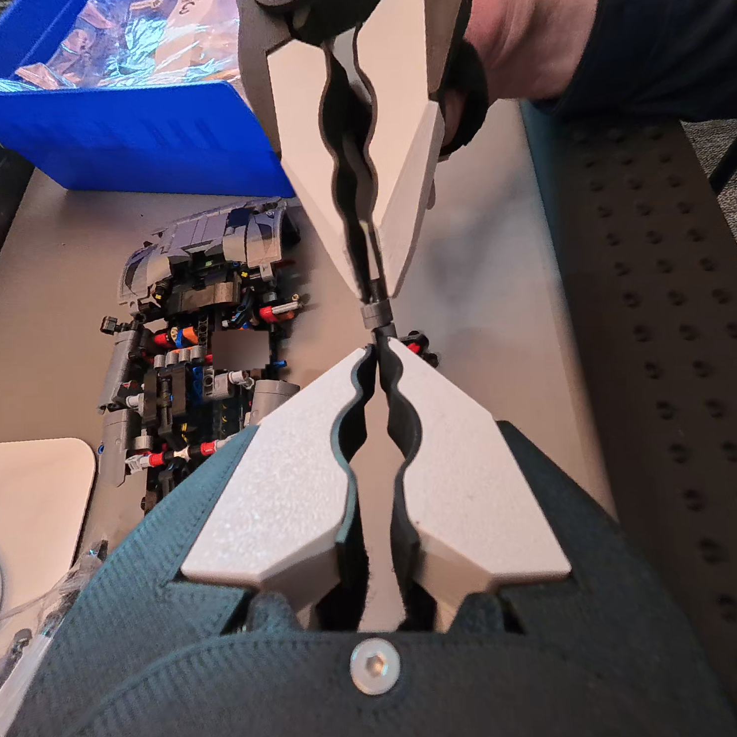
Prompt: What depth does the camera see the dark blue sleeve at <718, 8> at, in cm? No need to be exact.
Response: Looks like 22 centimetres.

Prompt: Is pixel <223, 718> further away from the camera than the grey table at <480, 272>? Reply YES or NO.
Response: NO

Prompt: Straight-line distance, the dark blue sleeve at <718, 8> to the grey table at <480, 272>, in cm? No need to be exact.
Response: Close to 18 centimetres.

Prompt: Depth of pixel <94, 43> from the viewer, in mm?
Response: Roughly 401 millimetres from the viewpoint.

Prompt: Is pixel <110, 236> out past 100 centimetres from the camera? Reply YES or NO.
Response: NO

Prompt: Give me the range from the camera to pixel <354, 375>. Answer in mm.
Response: 114 millimetres or so.

